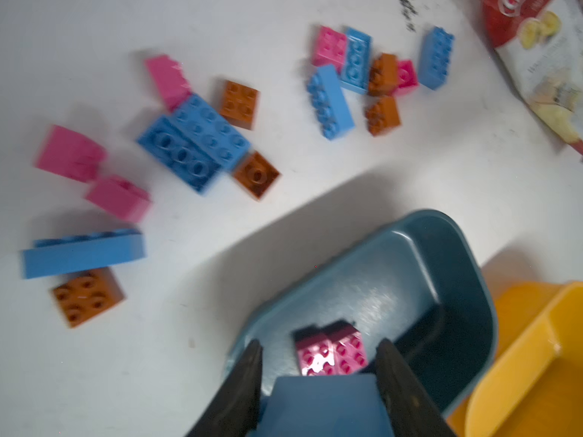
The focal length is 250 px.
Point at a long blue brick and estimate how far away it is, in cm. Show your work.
Location: (73, 253)
Opposite edges: (81, 235), (85, 270)
Size in the image = sqrt((85 - 81)**2 + (270 - 235)**2) = 35 px
Actual size ~ 2.4 cm
Distance = focal length * actual size / size in the image = 250 * 2.4 / 35 = 17.1 cm
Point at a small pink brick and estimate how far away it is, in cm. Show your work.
Location: (331, 46)
Opposite edges: (315, 44), (344, 54)
Size in the image = sqrt((344 - 315)**2 + (54 - 44)**2) = 31 px
Actual size ~ 3.2 cm
Distance = focal length * actual size / size in the image = 250 * 3.2 / 31 = 25.8 cm
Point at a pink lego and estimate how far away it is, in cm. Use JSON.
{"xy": [71, 157], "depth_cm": 18.5}
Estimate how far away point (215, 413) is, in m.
0.062
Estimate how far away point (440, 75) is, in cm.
31.3
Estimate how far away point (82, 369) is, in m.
0.201
